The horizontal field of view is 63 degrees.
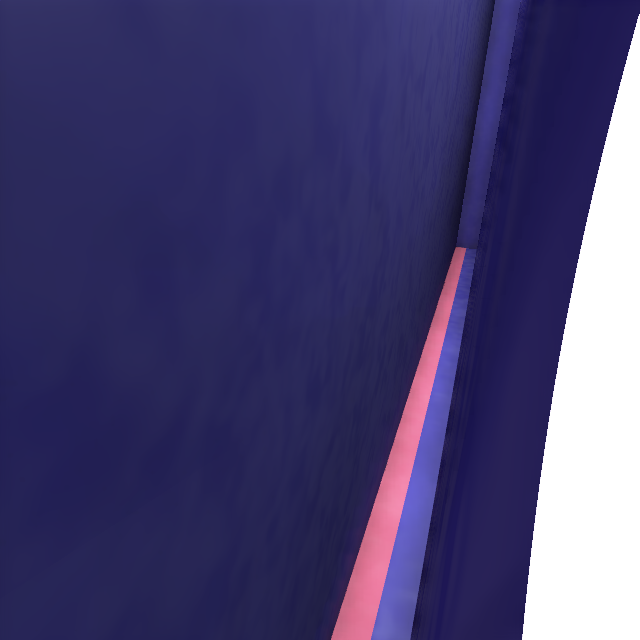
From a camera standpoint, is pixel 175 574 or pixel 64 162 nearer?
pixel 64 162

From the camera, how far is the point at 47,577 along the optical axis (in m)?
0.14

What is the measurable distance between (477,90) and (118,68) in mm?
2134

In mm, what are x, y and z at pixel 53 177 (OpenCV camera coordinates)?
(-62, -33, 122)

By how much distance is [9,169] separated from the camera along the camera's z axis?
0.11 meters

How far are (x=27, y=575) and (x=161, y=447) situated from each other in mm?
61

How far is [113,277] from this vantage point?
14.8cm

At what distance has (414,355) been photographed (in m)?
1.24

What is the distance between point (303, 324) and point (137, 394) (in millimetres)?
172

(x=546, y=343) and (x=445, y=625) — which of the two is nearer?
(x=546, y=343)

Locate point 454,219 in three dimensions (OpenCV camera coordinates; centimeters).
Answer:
(50.8, -38.0, 197.4)

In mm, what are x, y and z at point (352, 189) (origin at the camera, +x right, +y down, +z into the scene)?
(25, -99, 396)

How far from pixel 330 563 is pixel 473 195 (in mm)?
2172

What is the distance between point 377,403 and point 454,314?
42.98 inches

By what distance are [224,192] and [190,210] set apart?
0.084ft

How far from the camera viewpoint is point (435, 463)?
1.04 m

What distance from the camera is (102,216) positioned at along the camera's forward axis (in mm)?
140

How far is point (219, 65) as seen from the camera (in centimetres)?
18.4

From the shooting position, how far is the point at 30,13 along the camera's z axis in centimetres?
10.9

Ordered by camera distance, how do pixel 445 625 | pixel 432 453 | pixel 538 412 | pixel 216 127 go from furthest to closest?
pixel 432 453 > pixel 216 127 > pixel 445 625 > pixel 538 412

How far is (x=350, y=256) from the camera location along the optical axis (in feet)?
1.40

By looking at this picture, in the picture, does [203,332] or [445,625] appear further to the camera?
[203,332]

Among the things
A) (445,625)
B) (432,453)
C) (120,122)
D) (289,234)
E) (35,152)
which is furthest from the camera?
(432,453)
